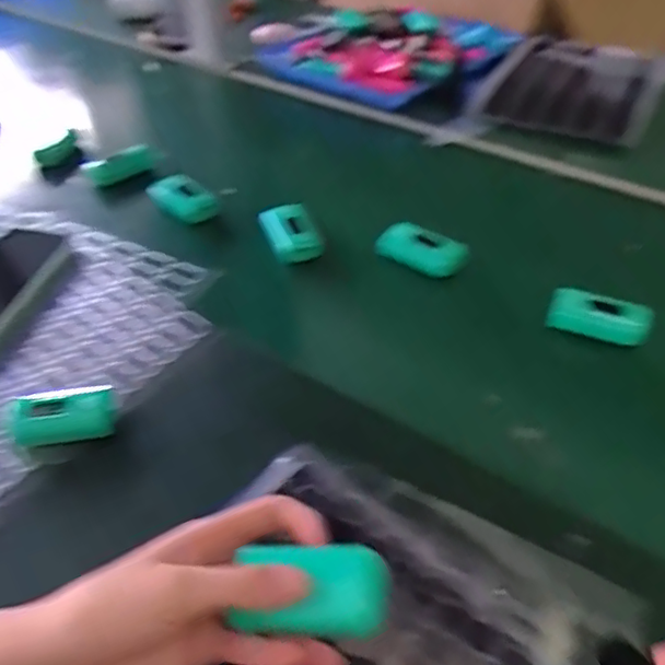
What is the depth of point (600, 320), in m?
0.506
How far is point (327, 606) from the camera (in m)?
0.272
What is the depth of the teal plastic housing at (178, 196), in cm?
66.7
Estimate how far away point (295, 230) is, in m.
0.598
